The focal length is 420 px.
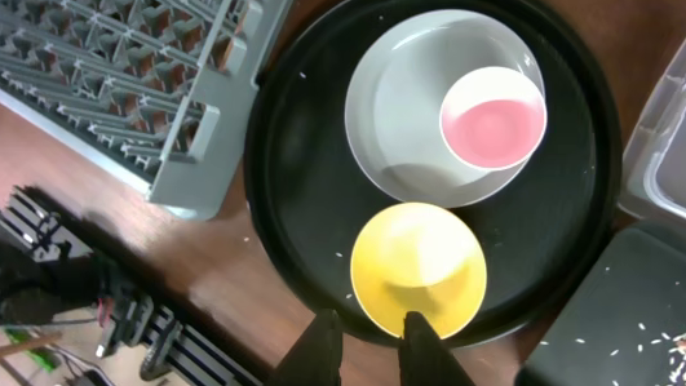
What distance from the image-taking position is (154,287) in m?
0.53

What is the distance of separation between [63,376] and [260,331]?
1708mm

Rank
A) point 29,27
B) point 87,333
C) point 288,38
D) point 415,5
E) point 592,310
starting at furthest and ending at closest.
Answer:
1. point 87,333
2. point 29,27
3. point 288,38
4. point 415,5
5. point 592,310

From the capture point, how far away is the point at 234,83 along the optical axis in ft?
1.42

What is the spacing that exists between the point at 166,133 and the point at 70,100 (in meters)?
0.16

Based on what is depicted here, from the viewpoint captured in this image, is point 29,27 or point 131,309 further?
point 29,27

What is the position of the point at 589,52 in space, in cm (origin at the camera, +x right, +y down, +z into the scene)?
(21.2, -12.1, 34.2)

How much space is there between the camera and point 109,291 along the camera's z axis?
522 millimetres

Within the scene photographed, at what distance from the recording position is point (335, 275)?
444 millimetres

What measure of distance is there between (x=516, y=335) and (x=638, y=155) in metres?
0.19

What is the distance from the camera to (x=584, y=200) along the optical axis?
0.36m

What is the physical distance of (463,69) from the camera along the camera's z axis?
0.40 meters

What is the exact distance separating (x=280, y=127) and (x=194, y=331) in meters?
0.25

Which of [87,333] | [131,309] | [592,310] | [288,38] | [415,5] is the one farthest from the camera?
[87,333]

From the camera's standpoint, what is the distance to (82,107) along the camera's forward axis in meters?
0.56

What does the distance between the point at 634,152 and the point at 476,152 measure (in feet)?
0.49

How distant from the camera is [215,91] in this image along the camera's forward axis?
1.366ft

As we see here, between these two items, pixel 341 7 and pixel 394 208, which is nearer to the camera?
pixel 394 208

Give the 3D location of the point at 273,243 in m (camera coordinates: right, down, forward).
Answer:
(-0.074, 0.054, 0.460)

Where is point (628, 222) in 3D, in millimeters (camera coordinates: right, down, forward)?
(247, 26, 347)

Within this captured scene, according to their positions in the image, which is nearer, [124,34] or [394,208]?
[394,208]

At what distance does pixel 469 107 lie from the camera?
0.31 metres

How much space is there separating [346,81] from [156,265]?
328 millimetres
